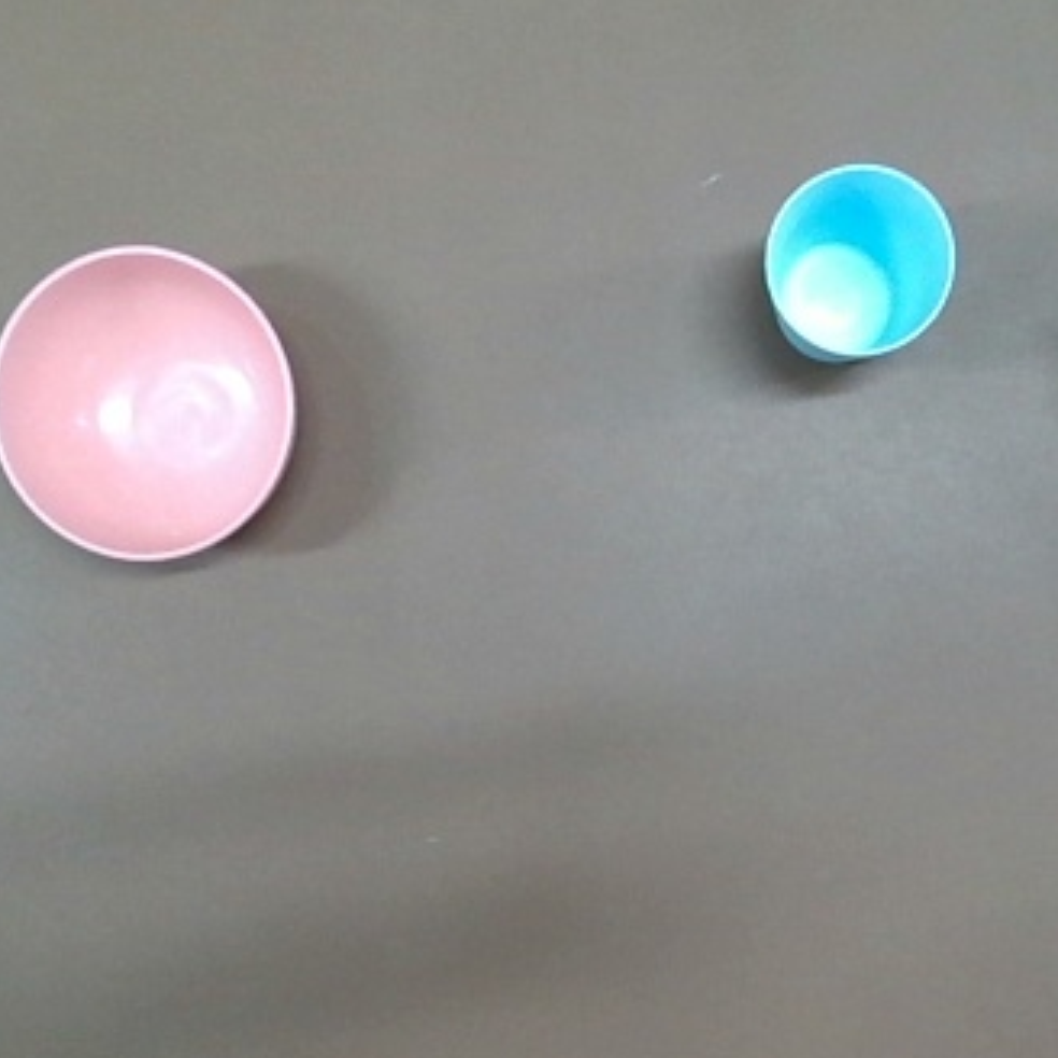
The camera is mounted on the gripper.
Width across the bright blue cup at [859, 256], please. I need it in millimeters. ~80 mm
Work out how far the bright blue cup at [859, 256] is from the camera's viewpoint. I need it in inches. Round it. ~22 in
